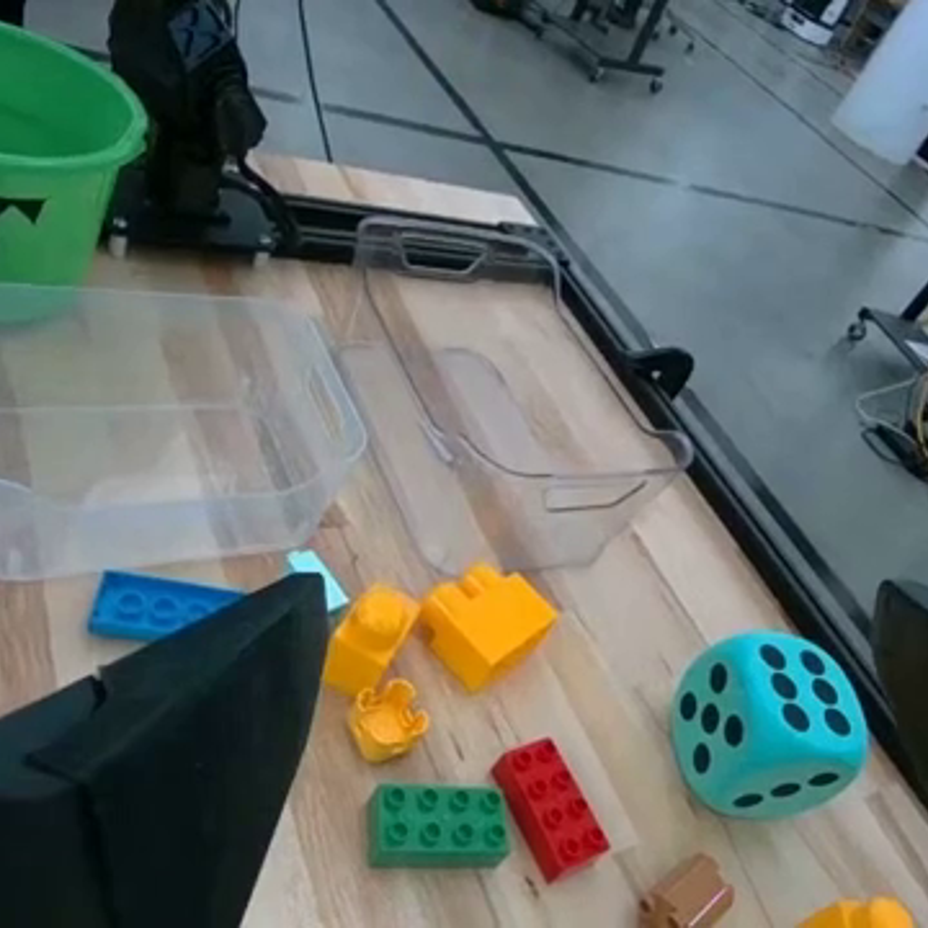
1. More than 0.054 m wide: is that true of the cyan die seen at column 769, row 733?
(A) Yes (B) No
A
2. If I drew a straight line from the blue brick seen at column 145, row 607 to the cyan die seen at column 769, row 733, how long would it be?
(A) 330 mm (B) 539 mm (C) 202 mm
A
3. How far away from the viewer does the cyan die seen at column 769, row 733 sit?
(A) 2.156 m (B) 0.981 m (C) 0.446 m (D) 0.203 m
C
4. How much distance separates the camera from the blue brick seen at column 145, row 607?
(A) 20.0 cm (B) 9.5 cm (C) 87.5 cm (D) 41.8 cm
D
